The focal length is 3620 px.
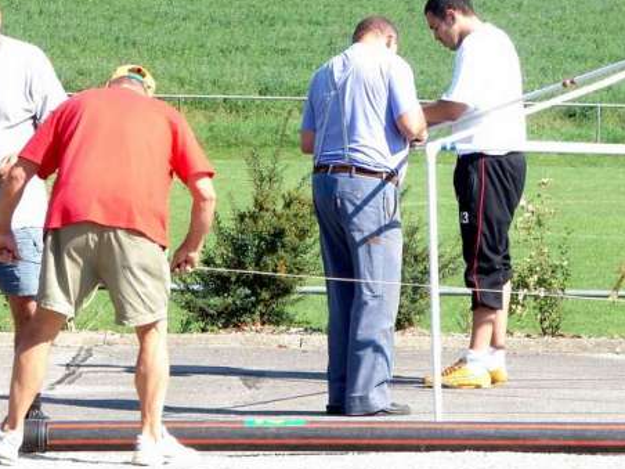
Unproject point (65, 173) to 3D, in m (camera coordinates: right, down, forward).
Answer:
(-0.94, -0.23, 13.73)

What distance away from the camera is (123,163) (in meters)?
13.7

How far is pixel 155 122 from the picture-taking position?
13.8 metres

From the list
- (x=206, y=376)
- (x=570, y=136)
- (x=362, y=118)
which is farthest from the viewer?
(x=570, y=136)

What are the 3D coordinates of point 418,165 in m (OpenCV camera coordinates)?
(1.77, -1.16, 60.43)

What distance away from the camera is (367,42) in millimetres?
17018

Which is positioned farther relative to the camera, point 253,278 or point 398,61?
point 253,278

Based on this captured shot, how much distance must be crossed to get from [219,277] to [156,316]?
11.8 m

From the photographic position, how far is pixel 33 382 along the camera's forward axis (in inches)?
555

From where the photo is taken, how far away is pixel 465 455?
14563mm

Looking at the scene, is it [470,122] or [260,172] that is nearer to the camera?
[470,122]

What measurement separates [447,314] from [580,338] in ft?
28.3

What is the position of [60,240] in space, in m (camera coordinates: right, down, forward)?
(-0.97, 0.02, 13.87)

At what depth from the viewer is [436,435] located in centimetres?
1475

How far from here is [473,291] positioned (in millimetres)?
17978

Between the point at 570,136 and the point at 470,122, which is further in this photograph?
the point at 570,136

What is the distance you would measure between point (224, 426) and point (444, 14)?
12.9 feet

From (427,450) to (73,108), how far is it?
2.19 metres

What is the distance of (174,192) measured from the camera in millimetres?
53106

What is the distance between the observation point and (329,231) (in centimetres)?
1710

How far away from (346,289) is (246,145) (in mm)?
51509

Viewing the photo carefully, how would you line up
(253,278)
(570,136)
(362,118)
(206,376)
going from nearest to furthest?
(362,118)
(206,376)
(253,278)
(570,136)

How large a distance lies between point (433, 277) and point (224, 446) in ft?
4.82
